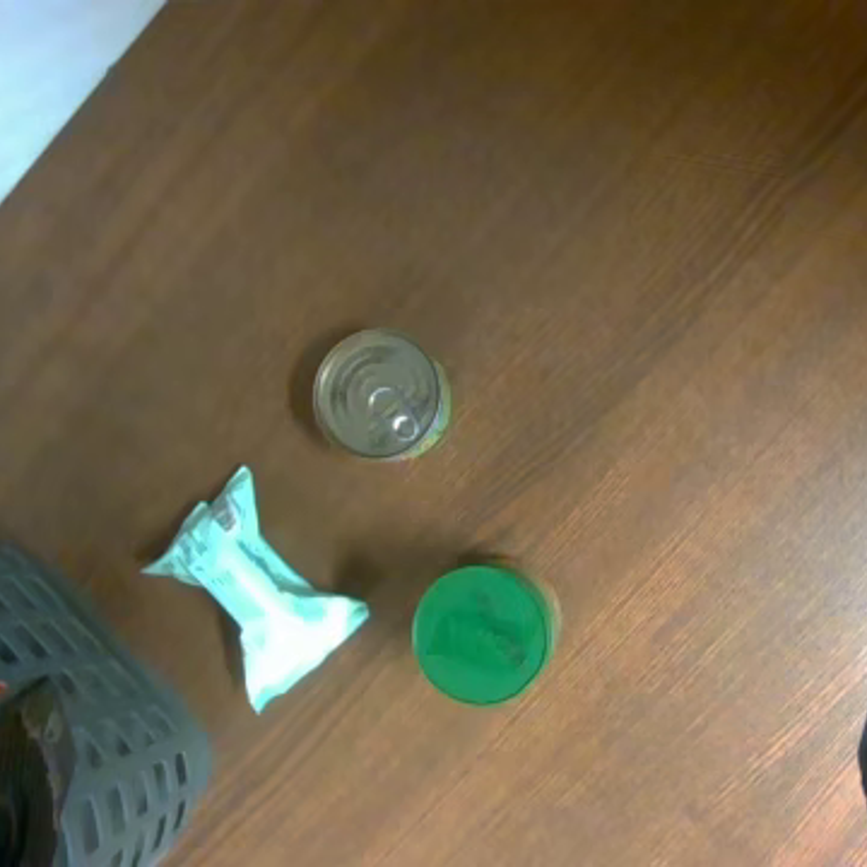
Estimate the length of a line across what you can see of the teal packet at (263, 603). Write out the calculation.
Actual span ≈ 11.6 cm
Edges: (188, 516), (317, 666)
Span in pixels = sqrt((317 - 188)^2 + (666 - 516)^2) = 198 px
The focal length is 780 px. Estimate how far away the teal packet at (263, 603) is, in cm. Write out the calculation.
Depth = focal length * actual span / span in pixels = 780 * 11.6 / 198 = 45.7 cm
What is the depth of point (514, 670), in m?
0.366
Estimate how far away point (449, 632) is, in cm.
37.2
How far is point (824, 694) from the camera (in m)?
0.417
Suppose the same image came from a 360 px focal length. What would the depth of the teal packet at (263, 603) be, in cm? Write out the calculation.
Depth = focal length * actual span / span in pixels = 360 * 11.6 / 198 = 21.1 cm
